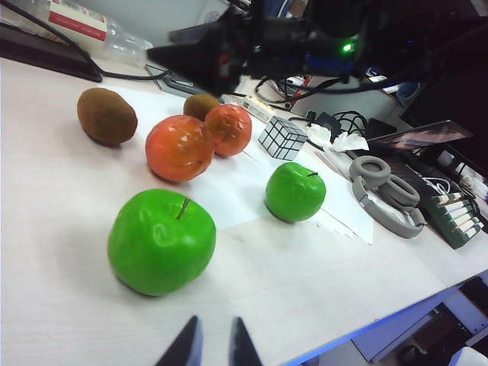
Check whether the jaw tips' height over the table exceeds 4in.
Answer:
Yes.
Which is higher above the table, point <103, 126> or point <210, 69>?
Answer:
Point <210, 69>.
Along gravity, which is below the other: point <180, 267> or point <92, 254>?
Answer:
Point <92, 254>.
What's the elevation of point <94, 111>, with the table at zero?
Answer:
1.3in.
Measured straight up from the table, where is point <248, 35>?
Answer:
7.2in.
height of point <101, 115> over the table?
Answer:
1.3in.
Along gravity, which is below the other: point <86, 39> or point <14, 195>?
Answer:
Point <14, 195>.
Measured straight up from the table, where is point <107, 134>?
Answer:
0.7in.
